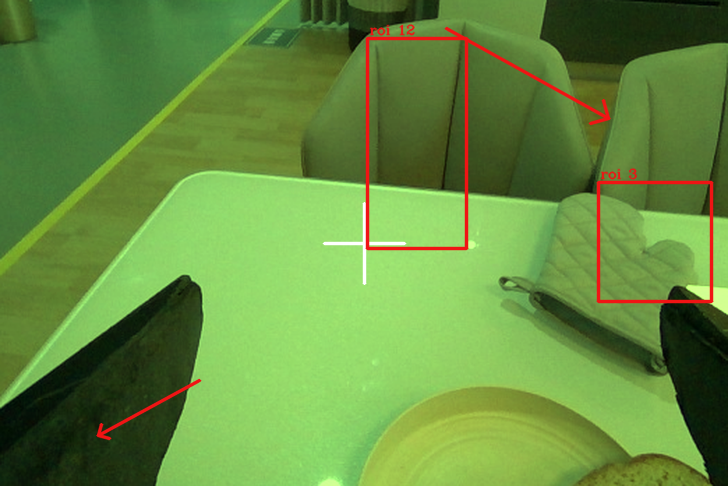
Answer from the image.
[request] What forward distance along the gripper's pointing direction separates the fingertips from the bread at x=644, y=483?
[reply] Approx. 14.9 cm.
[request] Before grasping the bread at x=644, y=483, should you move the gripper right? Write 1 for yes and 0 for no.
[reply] 1
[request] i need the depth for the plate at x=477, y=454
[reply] Approx. 45.0 cm.
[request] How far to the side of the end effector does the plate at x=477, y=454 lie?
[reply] Right: 7.3 cm.
